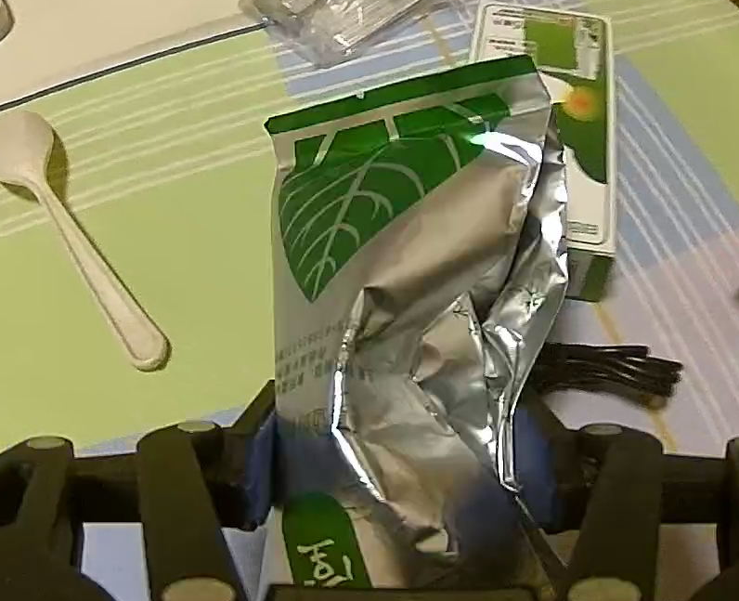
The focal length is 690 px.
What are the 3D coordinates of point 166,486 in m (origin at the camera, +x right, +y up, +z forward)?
(-0.026, -0.024, 0.083)

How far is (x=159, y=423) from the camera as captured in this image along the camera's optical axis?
0.20m

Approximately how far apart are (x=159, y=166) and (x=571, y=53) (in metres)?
0.15

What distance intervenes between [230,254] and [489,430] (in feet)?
0.42

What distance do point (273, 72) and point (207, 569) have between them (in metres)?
0.22

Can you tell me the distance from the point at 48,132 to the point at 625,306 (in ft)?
0.71

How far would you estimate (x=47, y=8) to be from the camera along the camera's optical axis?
28.7 cm

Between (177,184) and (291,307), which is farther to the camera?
(177,184)

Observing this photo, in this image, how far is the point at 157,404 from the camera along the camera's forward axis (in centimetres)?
19.9

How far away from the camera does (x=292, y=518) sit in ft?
0.39

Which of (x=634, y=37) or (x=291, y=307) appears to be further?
(x=634, y=37)

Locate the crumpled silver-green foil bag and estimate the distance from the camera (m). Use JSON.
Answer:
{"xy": [409, 269], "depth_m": 0.119}

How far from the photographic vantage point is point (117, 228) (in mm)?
227

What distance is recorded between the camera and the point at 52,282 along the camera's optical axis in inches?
8.67

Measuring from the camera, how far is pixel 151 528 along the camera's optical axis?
0.245 feet

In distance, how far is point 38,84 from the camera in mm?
265

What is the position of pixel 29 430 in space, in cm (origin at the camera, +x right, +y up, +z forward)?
(-10.8, -4.3, 19.8)

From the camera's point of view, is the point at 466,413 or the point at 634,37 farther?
the point at 634,37
